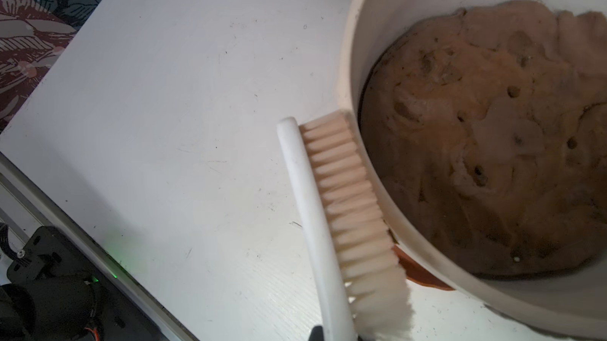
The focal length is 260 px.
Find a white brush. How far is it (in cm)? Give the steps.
Location: (358, 271)
Opposite edges: (309, 252), (390, 235)
Size in the image = sqrt((390 - 309)**2 + (252 - 235)**2) = 83 px
Physical size ~ 3.0 cm
Depth = focal length * physical size / size in the image = 260 * 3.0 / 83 = 9.4 cm
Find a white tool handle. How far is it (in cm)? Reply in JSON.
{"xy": [340, 335], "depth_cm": 7.7}
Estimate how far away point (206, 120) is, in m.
0.315
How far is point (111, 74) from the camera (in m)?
0.339
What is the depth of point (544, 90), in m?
0.168
